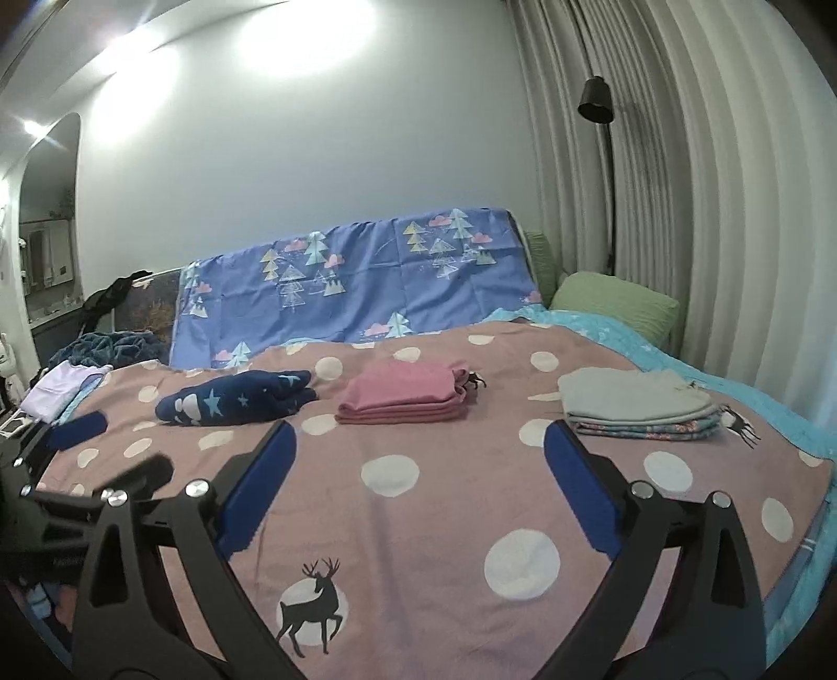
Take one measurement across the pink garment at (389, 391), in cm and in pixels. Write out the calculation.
Physical span ≈ 21.6 cm
Edges: (343, 391), (466, 391)
Apparent span = 466 − 343 = 123 px
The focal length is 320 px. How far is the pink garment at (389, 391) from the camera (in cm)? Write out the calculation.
Depth = focal length × physical span ÷ apparent span = 320 × 21.6 ÷ 123 = 56.2 cm
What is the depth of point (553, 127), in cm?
118.5
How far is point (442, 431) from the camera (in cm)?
42.1
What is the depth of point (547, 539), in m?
0.226
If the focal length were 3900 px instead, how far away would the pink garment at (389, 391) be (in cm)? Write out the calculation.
Depth = focal length × physical span ÷ apparent span = 3900 × 21.6 ÷ 123 = 684.9 cm
